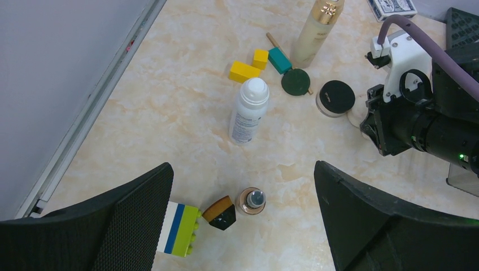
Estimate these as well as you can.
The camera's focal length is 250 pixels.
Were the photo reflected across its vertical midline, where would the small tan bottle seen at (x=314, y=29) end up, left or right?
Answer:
left
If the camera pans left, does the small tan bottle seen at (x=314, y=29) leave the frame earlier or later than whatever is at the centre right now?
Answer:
earlier
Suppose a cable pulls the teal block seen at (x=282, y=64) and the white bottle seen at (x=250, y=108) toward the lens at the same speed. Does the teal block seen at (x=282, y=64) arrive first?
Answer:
no
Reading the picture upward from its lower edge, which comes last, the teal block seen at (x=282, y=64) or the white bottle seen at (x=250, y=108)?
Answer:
the teal block
